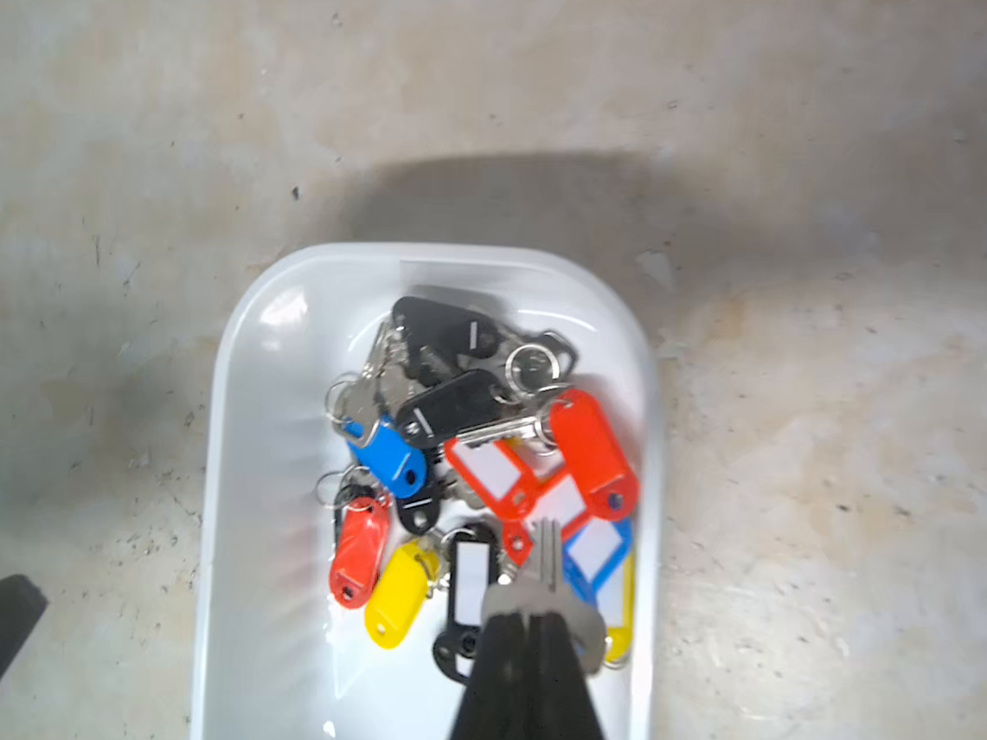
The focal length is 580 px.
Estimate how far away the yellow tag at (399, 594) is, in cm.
26.6
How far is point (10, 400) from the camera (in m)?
0.335
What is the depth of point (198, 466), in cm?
29.7
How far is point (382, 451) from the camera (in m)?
0.253
